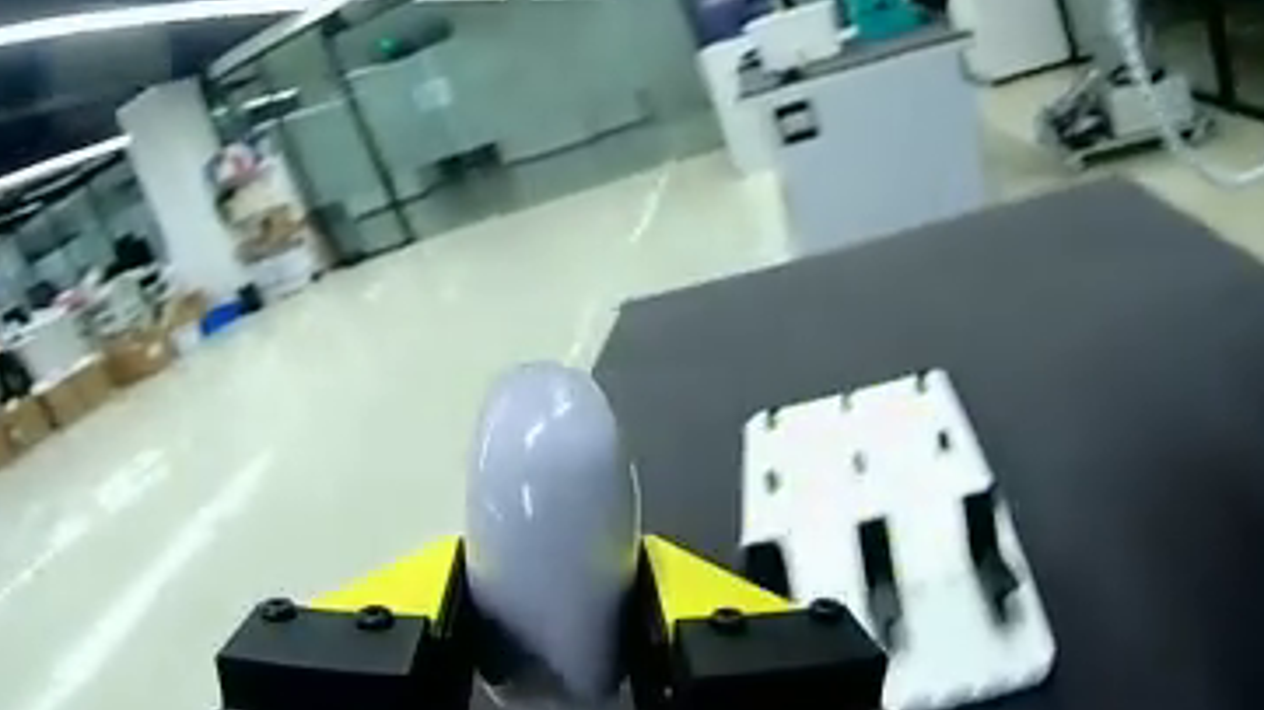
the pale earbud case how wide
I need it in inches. 1.0 inches
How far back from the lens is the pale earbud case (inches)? 4.0 inches
